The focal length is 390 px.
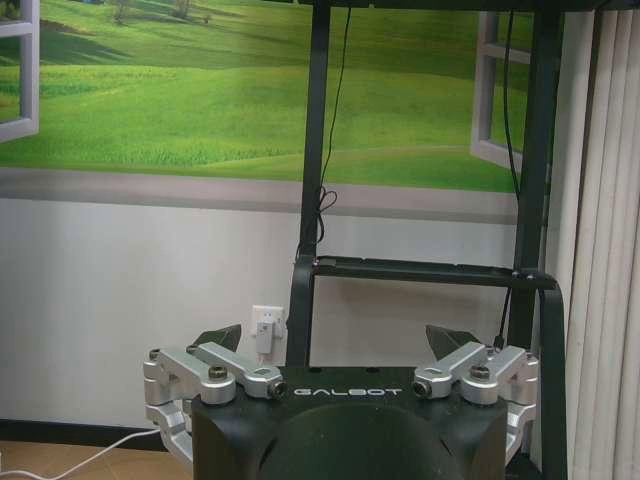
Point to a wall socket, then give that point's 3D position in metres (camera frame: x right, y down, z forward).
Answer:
[267, 322], at (-0.128, 0.209, 1.042)

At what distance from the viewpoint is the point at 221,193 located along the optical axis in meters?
1.049

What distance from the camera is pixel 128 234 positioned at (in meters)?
1.060

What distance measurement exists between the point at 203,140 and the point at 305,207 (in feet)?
1.160

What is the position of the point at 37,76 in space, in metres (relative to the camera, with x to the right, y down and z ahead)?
(-0.743, -0.449, 1.036)

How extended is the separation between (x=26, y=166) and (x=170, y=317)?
1.856 ft

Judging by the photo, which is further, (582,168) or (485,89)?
(485,89)

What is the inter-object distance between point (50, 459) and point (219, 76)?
1.108m

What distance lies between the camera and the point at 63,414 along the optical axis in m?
1.097

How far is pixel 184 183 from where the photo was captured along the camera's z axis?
1049mm

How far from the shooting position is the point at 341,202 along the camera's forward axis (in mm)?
1047

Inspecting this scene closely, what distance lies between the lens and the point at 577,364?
2.995ft

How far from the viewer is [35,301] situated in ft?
3.534

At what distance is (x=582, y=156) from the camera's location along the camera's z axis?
912 millimetres

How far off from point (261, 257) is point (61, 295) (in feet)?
1.863

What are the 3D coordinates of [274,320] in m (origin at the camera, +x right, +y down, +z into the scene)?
(-0.110, 0.206, 1.055)

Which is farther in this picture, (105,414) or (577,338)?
(105,414)

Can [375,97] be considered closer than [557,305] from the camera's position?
No
